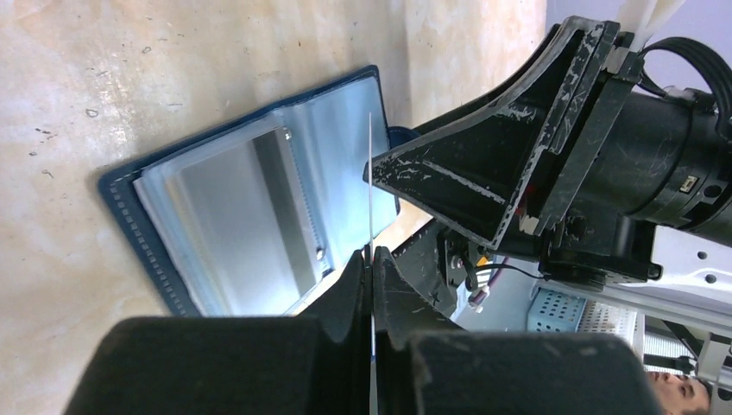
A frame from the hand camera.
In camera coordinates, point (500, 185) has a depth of 18 cm.
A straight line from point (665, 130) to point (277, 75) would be 18 cm long.
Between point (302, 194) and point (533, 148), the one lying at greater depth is point (302, 194).
